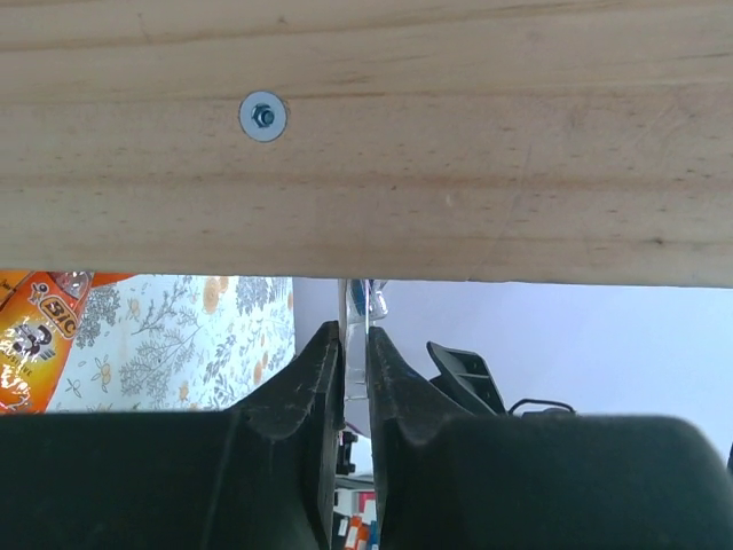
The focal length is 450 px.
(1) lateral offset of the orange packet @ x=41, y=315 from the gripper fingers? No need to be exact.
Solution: left 0.18 metres
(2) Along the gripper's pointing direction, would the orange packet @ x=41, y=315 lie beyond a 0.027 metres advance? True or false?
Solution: true
